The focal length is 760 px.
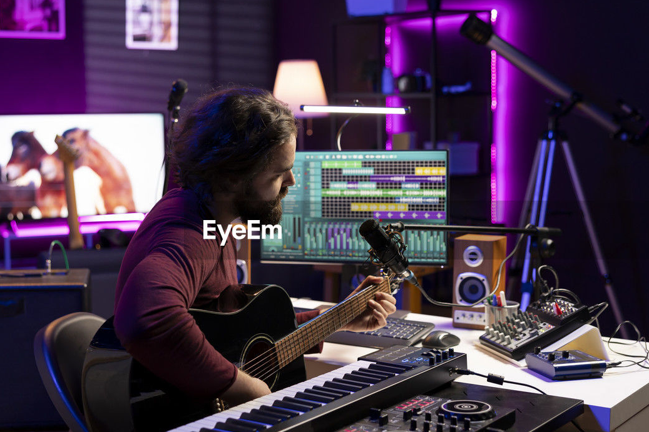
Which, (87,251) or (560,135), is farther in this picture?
(560,135)

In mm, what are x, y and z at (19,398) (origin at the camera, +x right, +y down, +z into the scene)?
(-909, 545, 2219)

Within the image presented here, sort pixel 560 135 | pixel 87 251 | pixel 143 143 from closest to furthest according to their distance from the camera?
1. pixel 87 251
2. pixel 560 135
3. pixel 143 143

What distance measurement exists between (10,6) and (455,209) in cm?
311

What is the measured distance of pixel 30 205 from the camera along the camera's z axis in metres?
4.56

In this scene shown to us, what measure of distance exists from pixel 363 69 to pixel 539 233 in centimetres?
293

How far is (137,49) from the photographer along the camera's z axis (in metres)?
5.16

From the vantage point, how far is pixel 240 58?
541cm

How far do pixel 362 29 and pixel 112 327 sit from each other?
404 cm

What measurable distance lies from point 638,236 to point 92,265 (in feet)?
8.90

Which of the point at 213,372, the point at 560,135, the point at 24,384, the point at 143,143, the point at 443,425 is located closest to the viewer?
the point at 443,425

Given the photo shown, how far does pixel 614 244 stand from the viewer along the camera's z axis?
13.3 ft

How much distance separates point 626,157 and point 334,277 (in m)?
1.75

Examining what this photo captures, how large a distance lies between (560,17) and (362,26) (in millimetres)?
1389

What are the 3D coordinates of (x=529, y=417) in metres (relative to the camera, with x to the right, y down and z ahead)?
(0.36, 0.36, 1.35)

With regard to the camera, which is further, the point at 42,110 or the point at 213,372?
the point at 42,110

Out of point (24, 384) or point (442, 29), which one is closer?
point (24, 384)

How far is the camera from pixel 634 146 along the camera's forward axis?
391cm

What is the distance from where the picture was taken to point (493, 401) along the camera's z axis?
56.1 inches

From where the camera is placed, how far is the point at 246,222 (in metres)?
1.78

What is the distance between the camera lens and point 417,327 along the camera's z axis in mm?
2120

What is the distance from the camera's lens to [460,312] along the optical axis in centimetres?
227

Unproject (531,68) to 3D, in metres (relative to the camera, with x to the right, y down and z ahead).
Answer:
(1.09, -0.78, 4.04)
